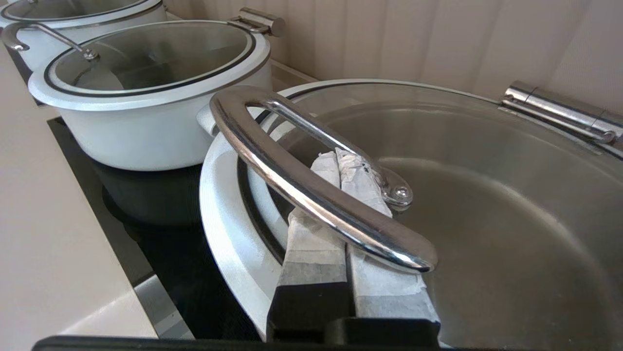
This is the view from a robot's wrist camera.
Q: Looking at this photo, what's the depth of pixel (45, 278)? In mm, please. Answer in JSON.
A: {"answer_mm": 313}
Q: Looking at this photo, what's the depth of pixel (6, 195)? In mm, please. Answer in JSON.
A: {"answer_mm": 411}
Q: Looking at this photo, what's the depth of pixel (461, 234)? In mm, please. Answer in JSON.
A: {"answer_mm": 279}
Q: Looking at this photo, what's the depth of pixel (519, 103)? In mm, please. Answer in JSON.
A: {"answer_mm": 328}
